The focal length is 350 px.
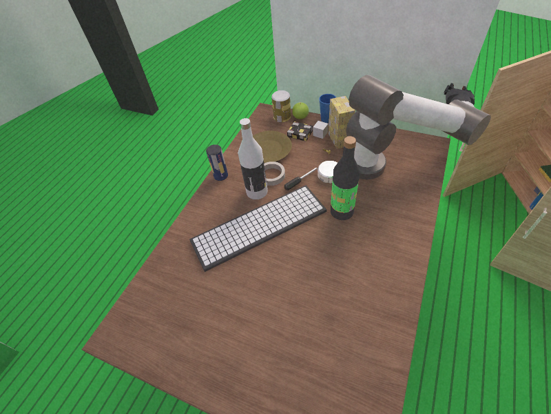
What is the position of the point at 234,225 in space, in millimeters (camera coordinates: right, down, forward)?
(-132, 59, 1136)

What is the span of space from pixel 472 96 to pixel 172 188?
5.441ft

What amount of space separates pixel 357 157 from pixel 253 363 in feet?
2.428

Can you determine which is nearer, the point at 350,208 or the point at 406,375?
the point at 406,375

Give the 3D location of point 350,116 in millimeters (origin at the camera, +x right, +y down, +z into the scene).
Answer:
(264, -320, 1246)

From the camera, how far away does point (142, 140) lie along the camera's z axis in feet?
8.257

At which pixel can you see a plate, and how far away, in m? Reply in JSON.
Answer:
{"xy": [273, 145], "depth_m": 1.385}

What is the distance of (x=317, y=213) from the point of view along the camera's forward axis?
1.145 metres

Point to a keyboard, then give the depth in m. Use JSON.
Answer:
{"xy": [255, 227], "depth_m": 1.125}

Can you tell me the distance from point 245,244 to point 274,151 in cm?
43.9

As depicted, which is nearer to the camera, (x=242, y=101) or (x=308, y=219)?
(x=308, y=219)

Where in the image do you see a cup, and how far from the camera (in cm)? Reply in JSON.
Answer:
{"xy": [325, 106], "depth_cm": 138.1}

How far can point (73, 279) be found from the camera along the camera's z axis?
6.020 ft

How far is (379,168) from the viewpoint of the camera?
1.220 metres

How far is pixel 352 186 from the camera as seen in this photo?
1.016 metres

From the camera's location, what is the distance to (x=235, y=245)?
1086 millimetres

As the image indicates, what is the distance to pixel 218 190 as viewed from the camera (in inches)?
49.69

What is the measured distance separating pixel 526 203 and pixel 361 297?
1485 mm

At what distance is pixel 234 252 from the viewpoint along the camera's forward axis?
1.074 metres

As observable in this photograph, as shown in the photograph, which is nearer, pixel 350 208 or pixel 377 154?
pixel 350 208

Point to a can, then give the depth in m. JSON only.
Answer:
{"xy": [326, 171], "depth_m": 1.231}
